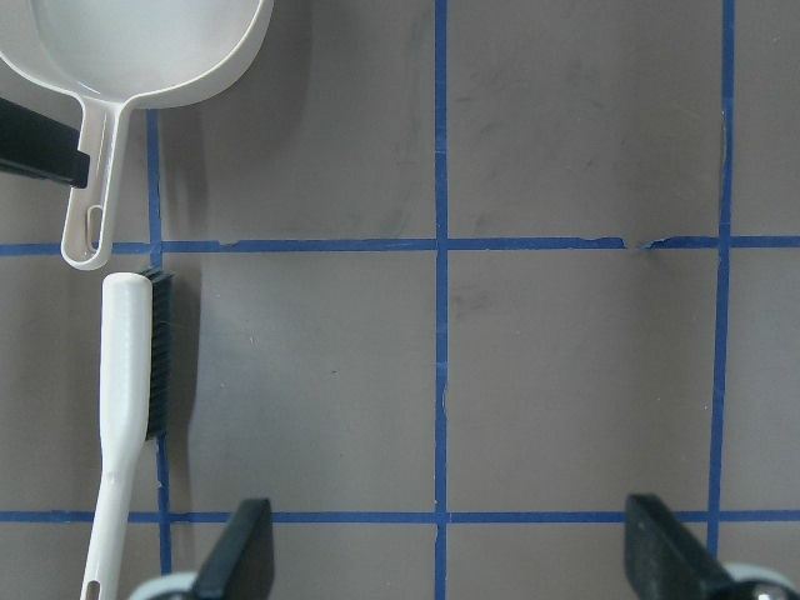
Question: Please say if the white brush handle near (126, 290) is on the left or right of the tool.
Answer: left

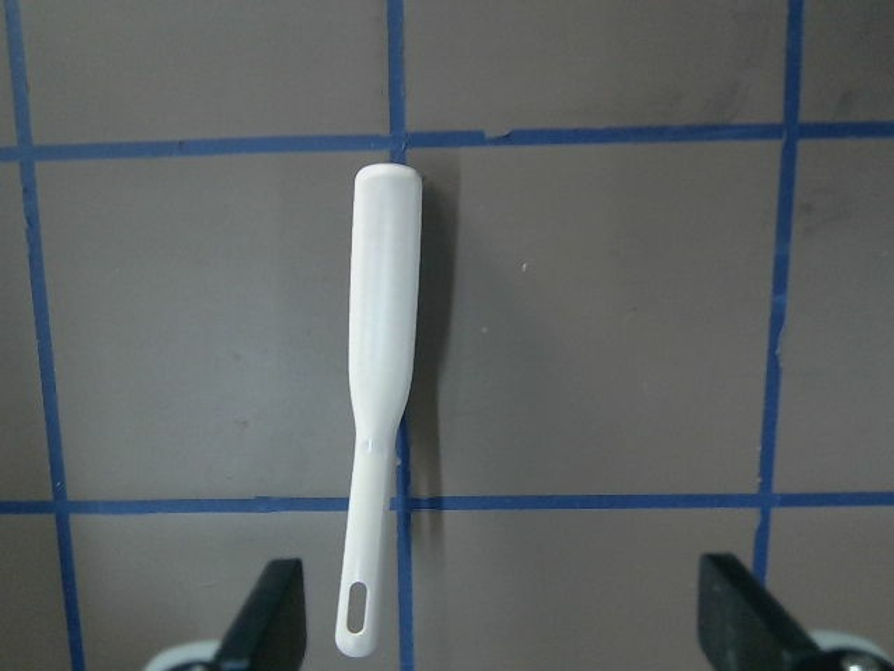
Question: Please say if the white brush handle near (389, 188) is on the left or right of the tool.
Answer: left

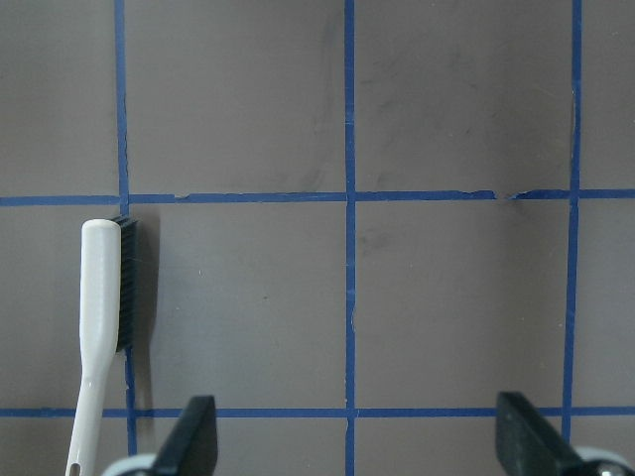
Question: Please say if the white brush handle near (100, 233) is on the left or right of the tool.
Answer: left

